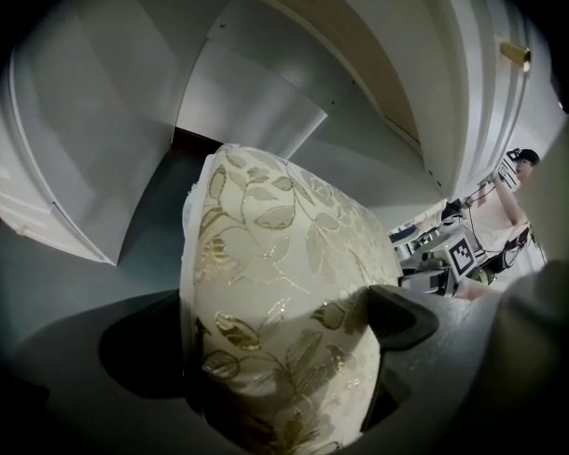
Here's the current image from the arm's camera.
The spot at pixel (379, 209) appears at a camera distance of 331 mm.
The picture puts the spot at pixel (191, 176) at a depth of 504 mm.
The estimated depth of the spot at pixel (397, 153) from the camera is 293 mm.
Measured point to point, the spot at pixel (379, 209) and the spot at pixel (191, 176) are 681 mm apart.
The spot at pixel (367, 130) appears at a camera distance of 377 mm.
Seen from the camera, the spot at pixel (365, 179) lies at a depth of 373 mm.
